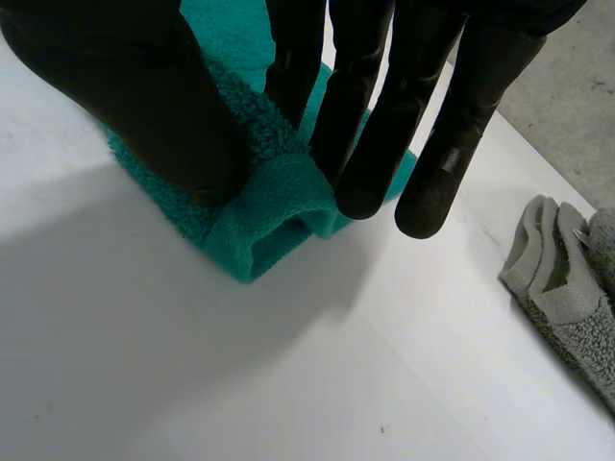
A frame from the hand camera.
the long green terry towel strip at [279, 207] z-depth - 0.11 m
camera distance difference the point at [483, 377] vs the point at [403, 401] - 0.03 m
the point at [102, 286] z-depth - 0.10 m
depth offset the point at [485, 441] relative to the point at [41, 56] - 0.09 m
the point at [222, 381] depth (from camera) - 0.11 m
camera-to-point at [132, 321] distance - 0.10 m
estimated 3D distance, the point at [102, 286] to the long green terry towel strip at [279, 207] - 0.05 m
